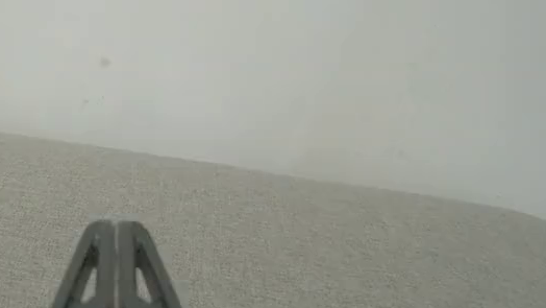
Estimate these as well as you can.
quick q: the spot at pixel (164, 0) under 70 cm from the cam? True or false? True.
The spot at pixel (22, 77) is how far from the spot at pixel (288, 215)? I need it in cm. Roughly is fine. 31 cm
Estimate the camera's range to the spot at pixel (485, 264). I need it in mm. I'd say 431 mm.
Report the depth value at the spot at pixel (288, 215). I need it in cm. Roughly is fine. It's roughly 42 cm from the lens.
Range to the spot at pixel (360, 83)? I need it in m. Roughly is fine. Close to 0.55 m.
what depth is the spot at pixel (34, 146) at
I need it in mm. Roughly 412 mm from the viewpoint.
